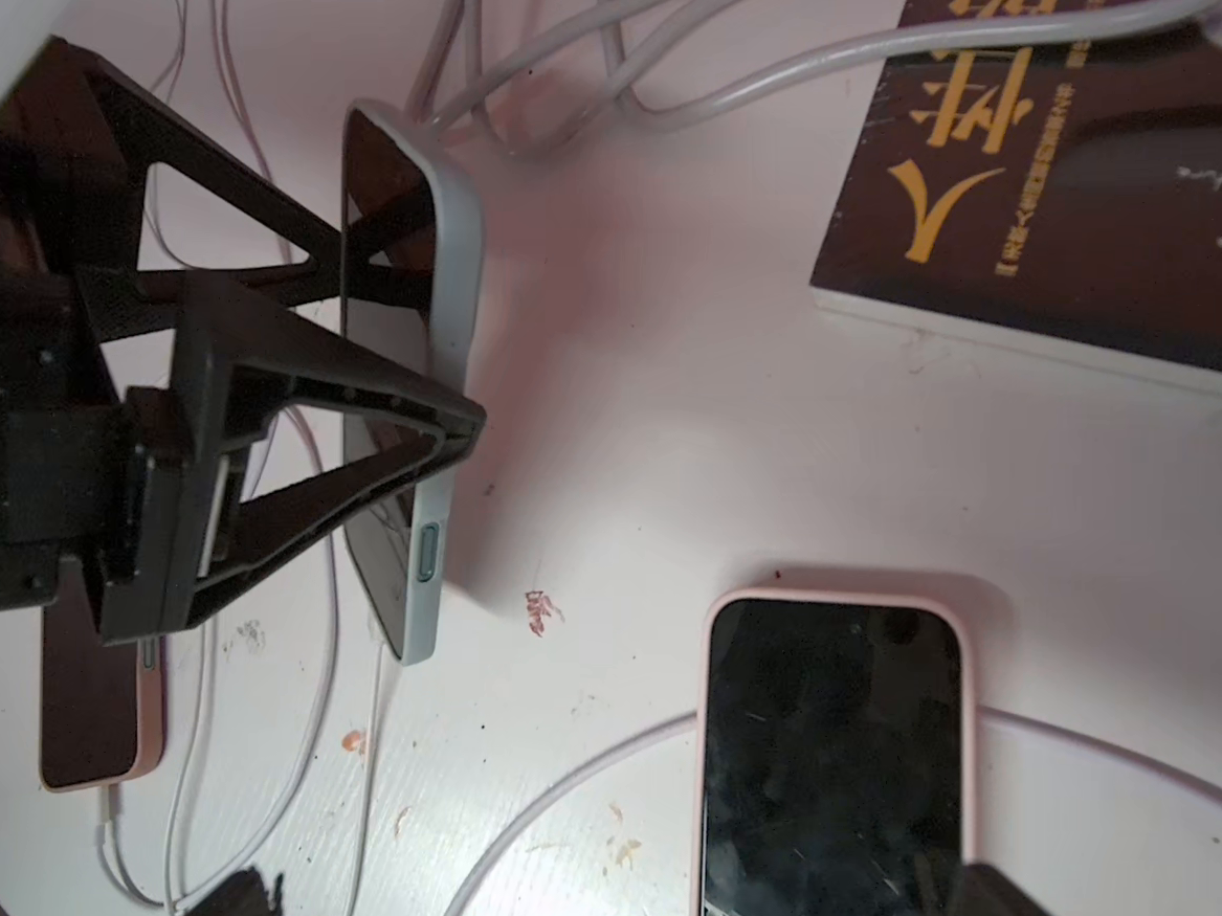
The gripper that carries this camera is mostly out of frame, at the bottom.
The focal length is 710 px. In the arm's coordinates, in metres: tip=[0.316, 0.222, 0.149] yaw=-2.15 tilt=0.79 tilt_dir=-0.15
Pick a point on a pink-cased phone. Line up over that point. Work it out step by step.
Pink-cased phone: pixel (829, 817)
Going straight down, the gripper lands at: (769, 796)
Offset right in the image ≈ 0.016 m
Offset up in the image ≈ -0.005 m
Image right, in the arm's axes = (cos(yaw), sin(yaw)) = (cos(-2.15), sin(-2.15)) = (-0.547, -0.837)
Image up, in the arm's axes = (-sin(yaw), cos(yaw)) = (0.837, -0.547)
Move = offset right × image right + offset up × image up = 0.016 × (-0.547, -0.837) + (-0.005) × (0.837, -0.547) = (-0.013, -0.011) m
New position = tip + move = (0.316, 0.222) + (-0.013, -0.011) = (0.303, 0.211) m
Distance to move = √((-0.013)² + (-0.011)²) = 0.017 m
Already lined up (within 0.02 m)? 0.017 < 0.02, so yes
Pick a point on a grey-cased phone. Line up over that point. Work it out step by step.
Grey-cased phone: pixel (452, 251)
Going straight down, the gripper lands at: (769, 796)
Offset right in the image ≈ -0.046 m
Offset up in the image ≈ 0.116 m
Image right, in the arm's axes = (cos(yaw), sin(yaw)) = (cos(-2.15), sin(-2.15)) = (-0.547, -0.837)
Image up, in the arm's axes = (-sin(yaw), cos(yaw)) = (0.837, -0.547)
Move = offset right × image right + offset up × image up = -0.046 × (-0.547, -0.837) + 0.116 × (0.837, -0.547) = (0.122, -0.025) m
New position = tip + move = (0.316, 0.222) + (0.122, -0.025) = (0.438, 0.197) m
Distance to move = √(0.122² + (-0.025)²) = 0.125 m
Already lined up (within 0.02 m)? 0.125 ≥ 0.02, so no
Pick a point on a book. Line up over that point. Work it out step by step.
Book: pixel (1075, 251)
Going straight down, the gripper lands at: (769, 796)
Offset right in the image ≈ 0.094 m
Offset up in the image ≈ 0.140 m
Image right, in the arm's axes = (cos(yaw), sin(yaw)) = (cos(-2.15), sin(-2.15)) = (-0.547, -0.837)
Image up, in the arm's axes = (-sin(yaw), cos(yaw)) = (0.837, -0.547)
Move = offset right × image right + offset up × image up = 0.094 × (-0.547, -0.837) + 0.140 × (0.837, -0.547) = (0.066, -0.155) m
New position = tip + move = (0.316, 0.222) + (0.066, -0.155) = (0.382, 0.067) m
Distance to move = √(0.066² + (-0.155)²) = 0.168 m
Already lined up (within 0.02 m)? 0.168 ≥ 0.02, so no
